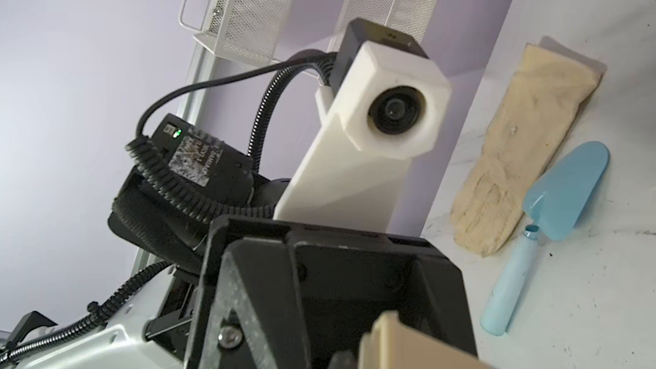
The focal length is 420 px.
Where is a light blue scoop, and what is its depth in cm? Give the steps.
Location: (553, 203)
Endpoints: (487, 331), (586, 142)
Apparent size = √((586 − 487)² + (331 − 142)²) = 213 px
Actual size ≈ 19.4 cm
Distance from the camera = focal length × actual size ÷ apparent size = 420 × 19.4 ÷ 213 = 38.3 cm
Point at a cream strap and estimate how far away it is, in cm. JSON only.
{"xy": [409, 368], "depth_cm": 7.4}
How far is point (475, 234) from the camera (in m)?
0.494
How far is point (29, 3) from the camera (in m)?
0.555
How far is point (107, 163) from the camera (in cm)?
62.0
